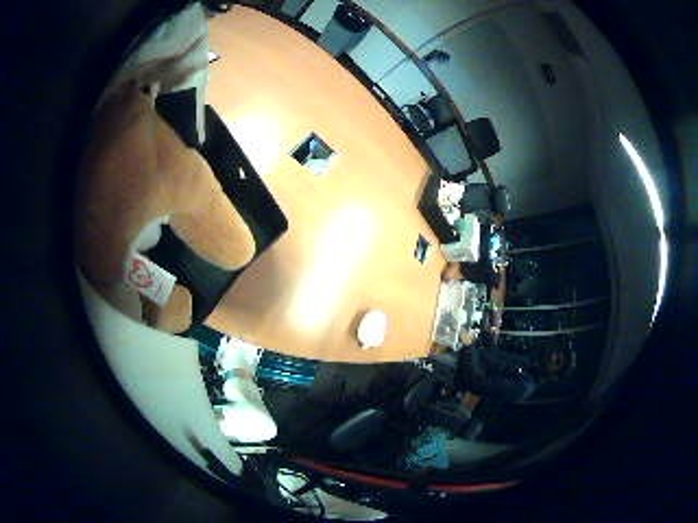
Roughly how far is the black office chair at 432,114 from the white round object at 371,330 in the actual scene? I get 2800 millimeters.
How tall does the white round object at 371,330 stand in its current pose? It's 101 millimeters tall.
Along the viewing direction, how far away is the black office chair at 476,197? About 1892 millimeters.
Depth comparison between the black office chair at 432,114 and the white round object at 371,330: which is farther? My answer is the black office chair.
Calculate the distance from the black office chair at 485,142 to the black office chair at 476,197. roughly 1231 millimeters
